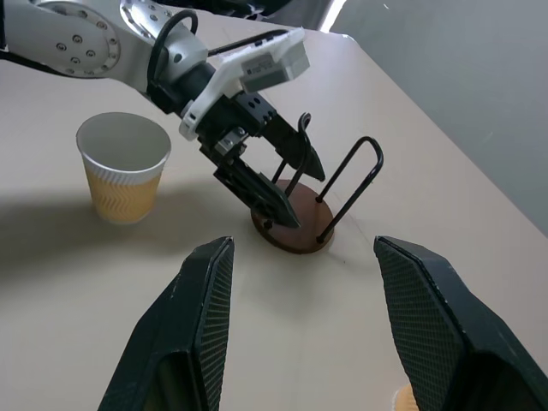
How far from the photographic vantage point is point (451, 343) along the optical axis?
6.3 centimetres

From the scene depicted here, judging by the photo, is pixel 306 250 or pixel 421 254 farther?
pixel 306 250

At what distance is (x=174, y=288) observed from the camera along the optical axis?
0.073m

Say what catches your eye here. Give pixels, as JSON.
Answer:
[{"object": "wire cup holder", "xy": [310, 229]}]

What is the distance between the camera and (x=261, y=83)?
0.799 ft

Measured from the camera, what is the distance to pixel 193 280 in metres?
0.075

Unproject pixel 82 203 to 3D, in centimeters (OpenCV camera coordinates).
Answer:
(-18.4, -0.2, 33.4)

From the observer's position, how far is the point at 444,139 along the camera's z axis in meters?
0.721

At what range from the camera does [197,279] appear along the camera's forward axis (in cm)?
7.5

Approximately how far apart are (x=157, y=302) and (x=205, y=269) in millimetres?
13

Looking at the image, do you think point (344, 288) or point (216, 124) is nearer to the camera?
point (216, 124)

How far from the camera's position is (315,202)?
1.433 feet

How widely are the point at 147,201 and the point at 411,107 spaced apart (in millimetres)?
669

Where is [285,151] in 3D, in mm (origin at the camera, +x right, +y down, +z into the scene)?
(17, -54, 345)

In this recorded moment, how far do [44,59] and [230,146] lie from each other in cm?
14.8

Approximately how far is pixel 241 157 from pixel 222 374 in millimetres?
382

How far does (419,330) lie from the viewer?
75 millimetres

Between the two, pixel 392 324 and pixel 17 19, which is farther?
pixel 17 19
